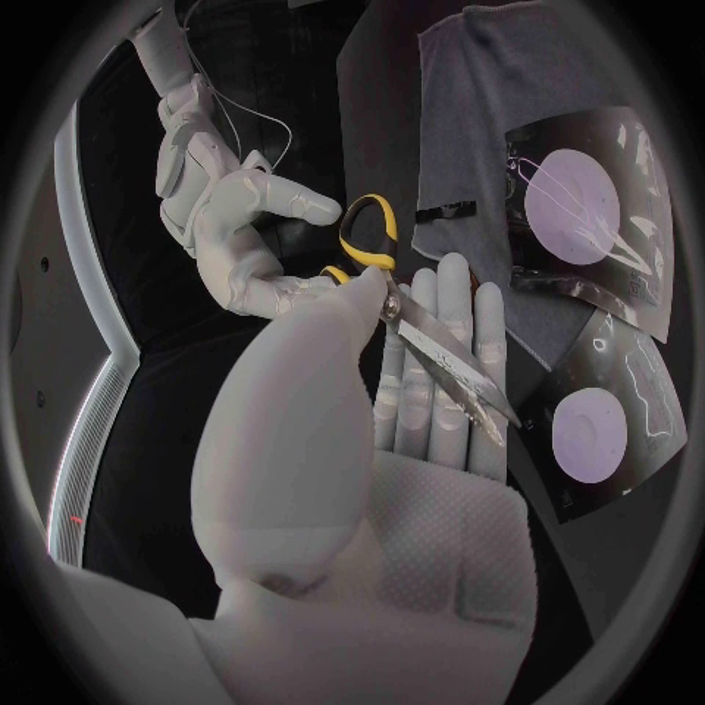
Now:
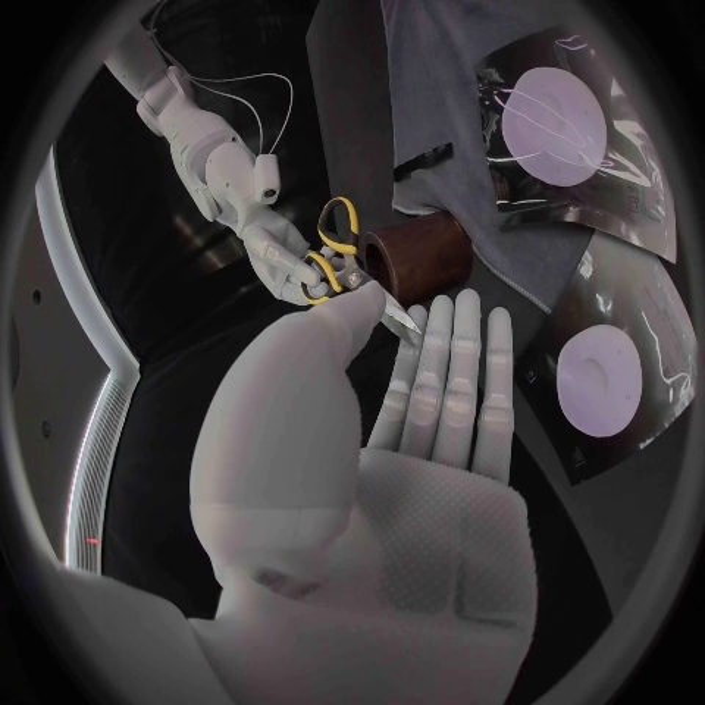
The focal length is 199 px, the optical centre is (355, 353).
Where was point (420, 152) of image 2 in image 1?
[444, 202]
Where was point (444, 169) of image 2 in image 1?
[465, 224]
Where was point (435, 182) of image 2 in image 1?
[456, 234]
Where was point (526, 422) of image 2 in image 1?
[522, 464]
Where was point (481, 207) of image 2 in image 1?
[497, 267]
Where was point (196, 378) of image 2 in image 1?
[194, 377]
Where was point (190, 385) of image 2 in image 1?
[187, 384]
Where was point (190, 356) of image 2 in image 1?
[189, 354]
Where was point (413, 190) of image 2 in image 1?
[434, 236]
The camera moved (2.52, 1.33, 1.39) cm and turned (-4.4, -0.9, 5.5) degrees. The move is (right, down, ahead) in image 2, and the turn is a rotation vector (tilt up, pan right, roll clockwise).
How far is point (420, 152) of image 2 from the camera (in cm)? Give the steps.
In image 1: (444, 202)
Lens distortion: too large to triangulate
Depth ≈ 19.9 cm
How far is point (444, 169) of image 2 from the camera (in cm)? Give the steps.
In image 1: (465, 224)
Lens distortion: too large to triangulate
Depth ≈ 18.0 cm
